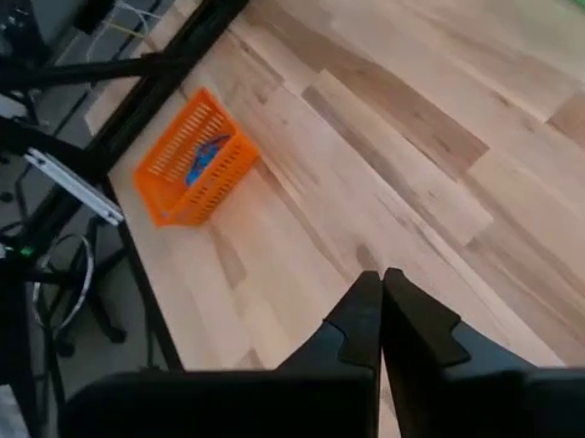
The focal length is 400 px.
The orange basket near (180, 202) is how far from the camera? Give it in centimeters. 46.1
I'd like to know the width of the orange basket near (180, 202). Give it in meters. 0.160
